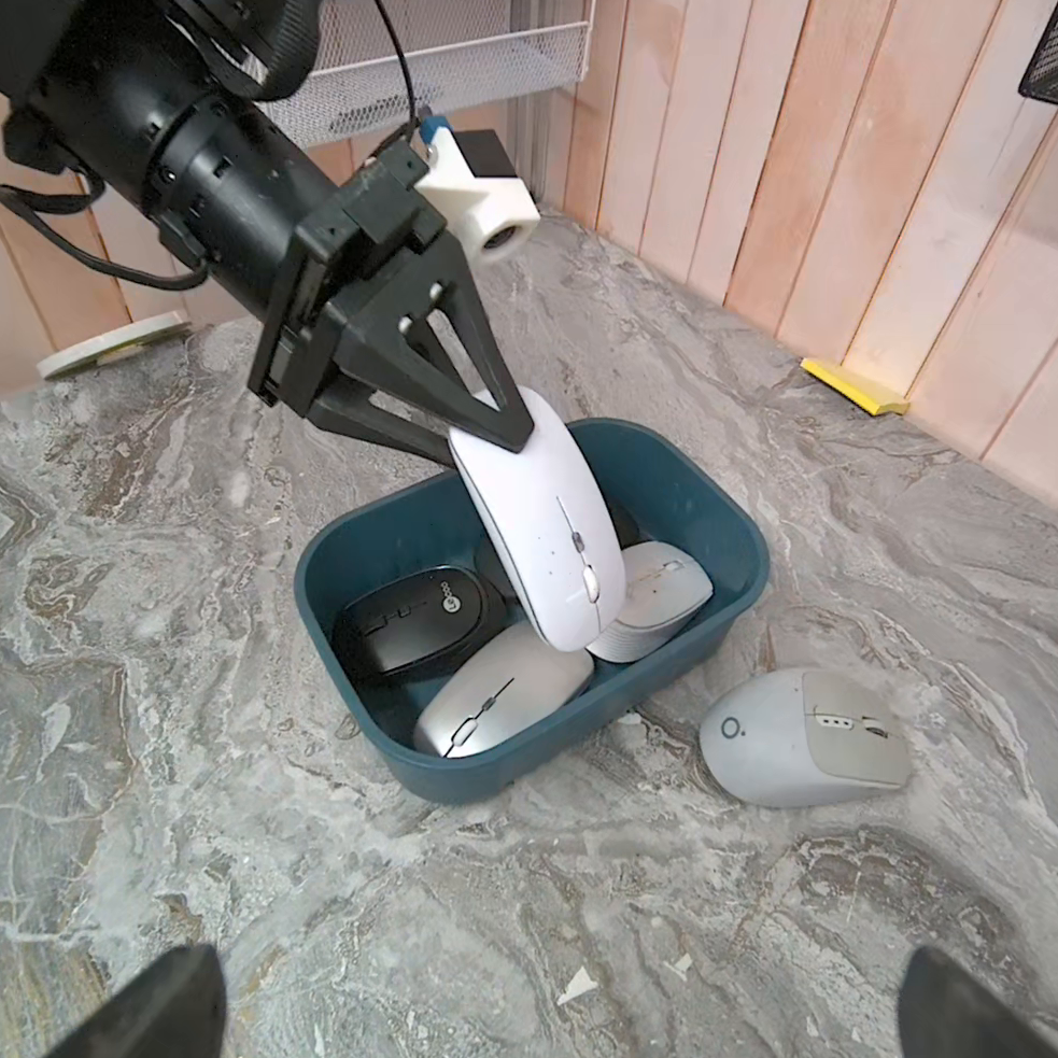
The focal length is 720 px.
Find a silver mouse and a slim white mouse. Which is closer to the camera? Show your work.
Silver mouse: pixel (499, 696), depth ~ 38.5 cm
Slim white mouse: pixel (553, 540), depth ~ 30.3 cm
Compare the depths: 30.3 < 38.5
Closer: slim white mouse
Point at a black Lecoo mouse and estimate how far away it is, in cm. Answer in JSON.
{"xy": [410, 621], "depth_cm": 41.0}
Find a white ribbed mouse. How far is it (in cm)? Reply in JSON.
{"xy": [661, 594], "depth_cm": 43.0}
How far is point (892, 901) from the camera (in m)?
0.36
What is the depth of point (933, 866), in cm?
37.1
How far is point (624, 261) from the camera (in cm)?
75.1
